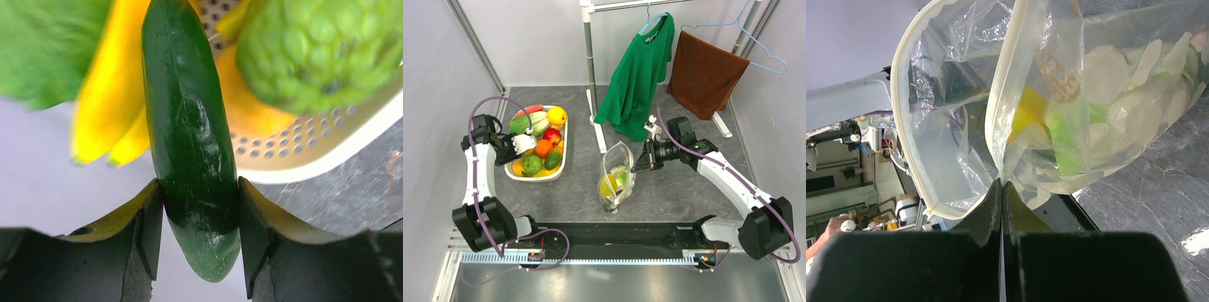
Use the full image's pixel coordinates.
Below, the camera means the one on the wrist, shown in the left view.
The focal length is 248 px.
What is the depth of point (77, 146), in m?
0.152
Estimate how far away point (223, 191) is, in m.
0.122
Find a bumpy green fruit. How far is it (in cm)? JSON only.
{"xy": [318, 50], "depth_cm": 9.5}
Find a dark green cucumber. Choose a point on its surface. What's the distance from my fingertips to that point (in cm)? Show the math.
Where the fingertips would meet: at (202, 182), depth ≈ 14.9 cm
Dark green cucumber: at (189, 144), depth ≈ 11.3 cm
Forward = object depth − fingertip depth = 11.3 − 14.9 = -3.6 cm
Right of the fingertips ≈ -0.6 cm
Down from the fingertips ≈ -2.2 cm
Distance = √(forward² + right² + down²) = √((-3.6)² + (-0.6)² + (-2.2)²) = 4.3 cm
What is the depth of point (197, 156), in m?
0.114
